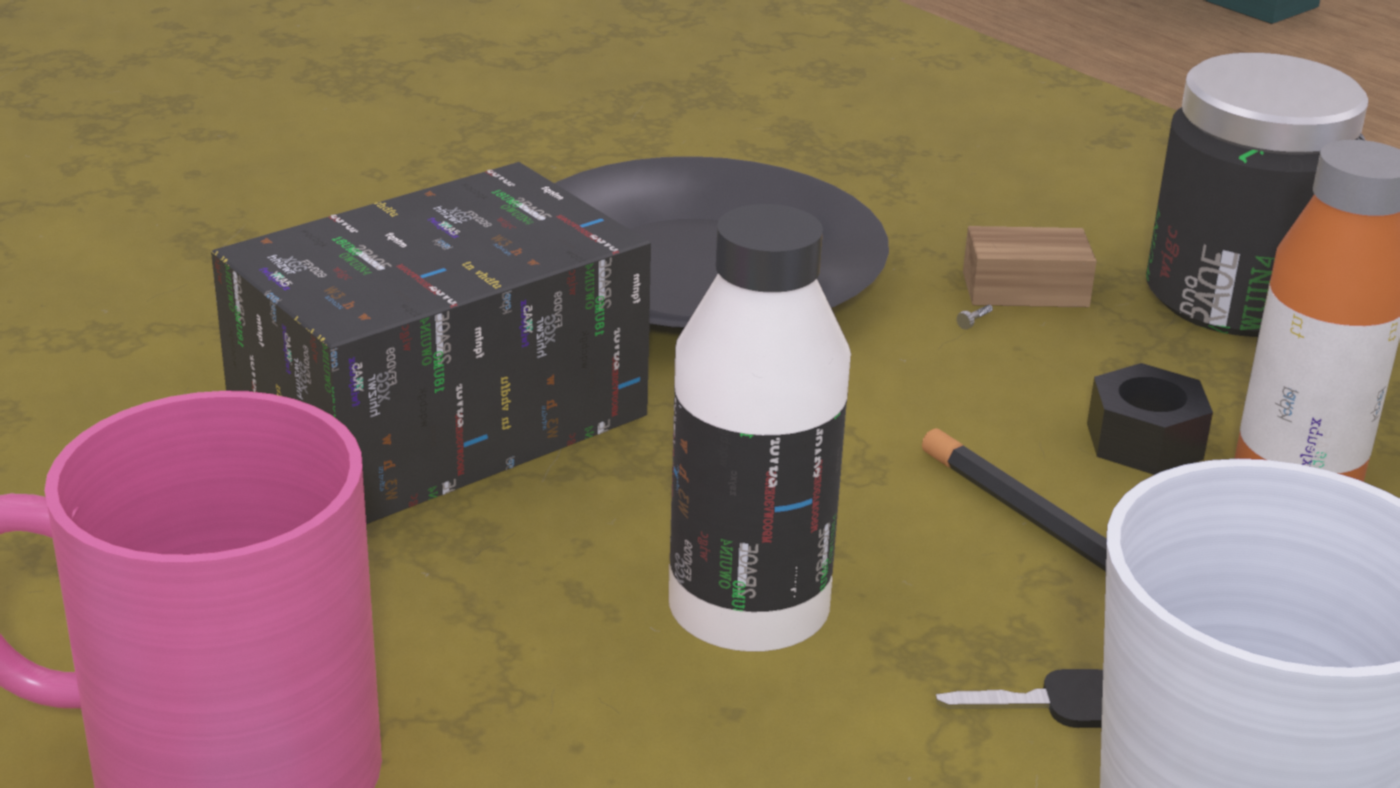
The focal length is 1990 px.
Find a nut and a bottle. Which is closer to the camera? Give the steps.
Nut: at (1149, 418), depth ≈ 69.5 cm
Bottle: at (758, 439), depth ≈ 57.0 cm
Comparison: 57.0 < 69.5
Closer to the camera: bottle
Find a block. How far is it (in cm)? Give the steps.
Position in the image: (1029, 266)
Edge pixels: (964, 265), (1095, 267)
Apparent size = √((1095 - 964)² + (267 - 265)²) = 131 px
Physical size ≈ 5.2 cm
Distance = focal length · physical size / apparent size = 1990 · 5.2 / 131 = 79.0 cm
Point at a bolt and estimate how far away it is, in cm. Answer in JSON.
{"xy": [969, 317], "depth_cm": 78.3}
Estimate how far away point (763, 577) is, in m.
0.596
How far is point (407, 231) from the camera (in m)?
0.687
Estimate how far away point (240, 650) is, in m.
0.490
